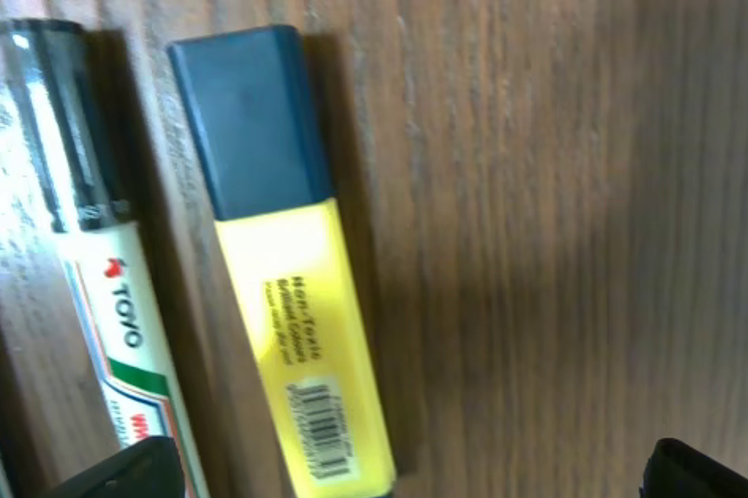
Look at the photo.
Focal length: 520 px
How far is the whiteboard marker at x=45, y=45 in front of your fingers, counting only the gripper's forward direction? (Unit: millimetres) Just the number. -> 32
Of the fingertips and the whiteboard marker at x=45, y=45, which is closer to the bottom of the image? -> the fingertips
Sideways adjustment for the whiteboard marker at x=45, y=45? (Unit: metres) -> 0.066 left
